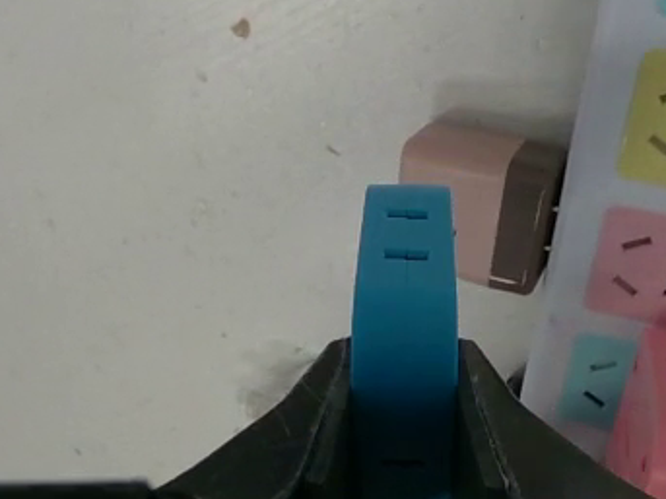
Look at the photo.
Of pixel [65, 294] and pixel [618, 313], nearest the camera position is pixel [618, 313].
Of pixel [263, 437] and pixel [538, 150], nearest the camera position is pixel [263, 437].
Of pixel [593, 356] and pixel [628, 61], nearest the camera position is pixel [628, 61].
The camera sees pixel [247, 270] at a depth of 11.6 inches.
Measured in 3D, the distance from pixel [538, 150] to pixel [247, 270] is 5.0 inches.
